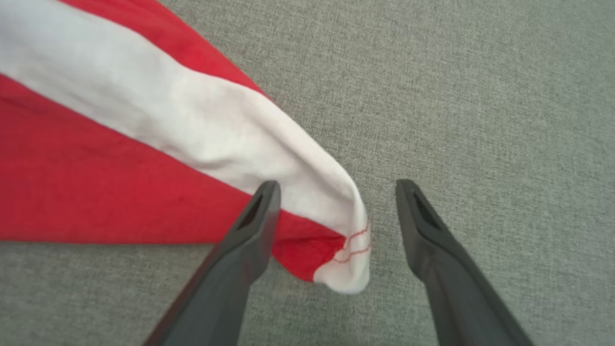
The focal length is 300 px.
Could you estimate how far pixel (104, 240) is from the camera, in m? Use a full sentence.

From where the picture was taken, pixel (104, 240) is about 0.099 m away.

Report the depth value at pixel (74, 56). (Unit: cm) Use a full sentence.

Pixel (74, 56) lies at roughly 7.9 cm from the camera.

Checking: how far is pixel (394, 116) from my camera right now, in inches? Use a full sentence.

The distance from the camera to pixel (394, 116) is 5.4 in.

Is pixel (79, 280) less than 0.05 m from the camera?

No.

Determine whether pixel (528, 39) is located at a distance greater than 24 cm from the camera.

No.

